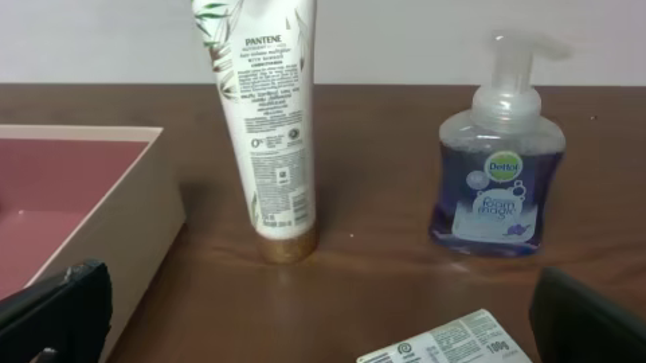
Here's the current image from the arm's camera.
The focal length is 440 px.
> Still short of the Dettol foam pump bottle seen at (497, 175) after the jaws advance 7.7 centimetres straight ahead?
Yes.
> Still short of the white Pantene tube seen at (267, 117) after the jaws advance 30 centimetres straight ahead?
No.
> distance left right from fingers to the white Pantene tube seen at (267, 117)?
It comes to 3.1 centimetres to the left.
> Would a move to the left bring the gripper in line with the Dettol foam pump bottle seen at (497, 175)?
No.
